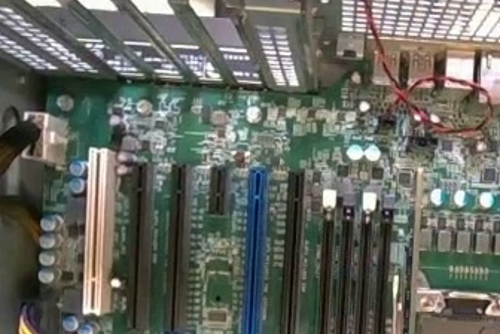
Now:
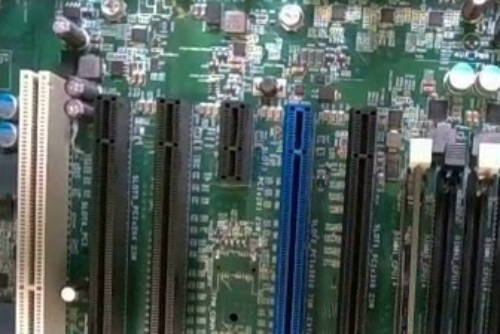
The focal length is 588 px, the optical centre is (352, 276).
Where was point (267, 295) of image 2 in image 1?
[238, 284]
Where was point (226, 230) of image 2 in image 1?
[213, 244]
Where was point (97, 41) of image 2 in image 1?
[133, 127]
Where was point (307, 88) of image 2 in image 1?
[263, 157]
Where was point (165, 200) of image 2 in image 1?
[176, 225]
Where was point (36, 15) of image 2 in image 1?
[95, 111]
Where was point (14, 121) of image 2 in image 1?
[82, 177]
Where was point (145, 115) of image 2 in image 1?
[162, 173]
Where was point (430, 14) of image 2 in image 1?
[338, 113]
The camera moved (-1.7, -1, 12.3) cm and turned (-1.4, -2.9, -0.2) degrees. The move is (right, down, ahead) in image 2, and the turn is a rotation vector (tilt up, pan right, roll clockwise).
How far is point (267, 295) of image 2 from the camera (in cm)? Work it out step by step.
In image 1: (238, 284)
Lens distortion: small
Corrected for the turn = (238, 284) rotated by (1.4, 2.9, 0.2) degrees = (269, 269)
Parallax in y = 269 - 295 = -26 px
Pixels from centre = 269 - 276 = -7 px
Depth = (focal length * move down - pixels from centre * move ahead) / parallax = (588 * (-1) - (-7) * 12.3) / (-26) = (-588 - (-86.1)) / (-26) = -501.9 / (-26) = 19.3 cm
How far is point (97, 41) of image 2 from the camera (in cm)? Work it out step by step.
In image 1: (133, 127)
Lens distortion: small
Corrected for the turn = (133, 127) rotated by (1.4, 2.9, 0.2) degrees = (166, 114)
Parallax in y = 114 - 41 = 73 px
Pixels from centre = 114 - 276 = -162 px
Depth = (focal length * move down - pixels from centre * move ahead) / parallax = (588 * (-1) - (-162) * 12.3) / 73 = (-588 - (-1992.6)) / 73 = 1404.6 / 73 = 19.2 cm
